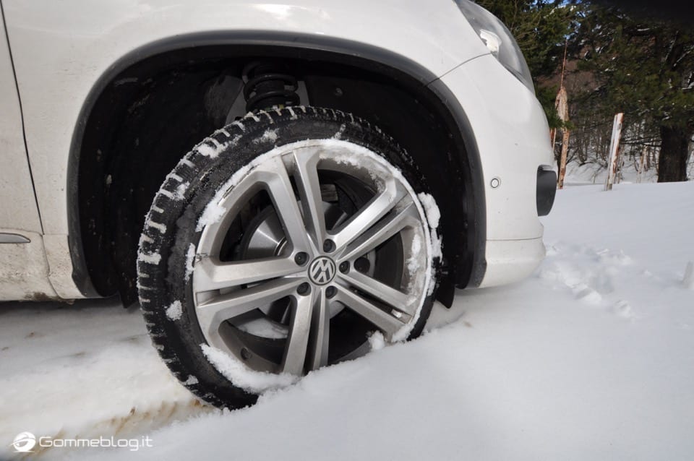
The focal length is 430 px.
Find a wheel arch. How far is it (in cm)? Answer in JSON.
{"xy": [283, 48], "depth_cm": 85.2}
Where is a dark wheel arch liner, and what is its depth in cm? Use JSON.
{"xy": [303, 45], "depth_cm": 83.3}
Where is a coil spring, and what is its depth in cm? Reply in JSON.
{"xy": [268, 87], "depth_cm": 100.4}
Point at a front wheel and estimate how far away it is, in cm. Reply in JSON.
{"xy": [285, 252], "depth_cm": 93.1}
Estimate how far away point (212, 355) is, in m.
0.86
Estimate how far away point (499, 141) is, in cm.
97.1
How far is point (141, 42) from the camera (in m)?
0.78
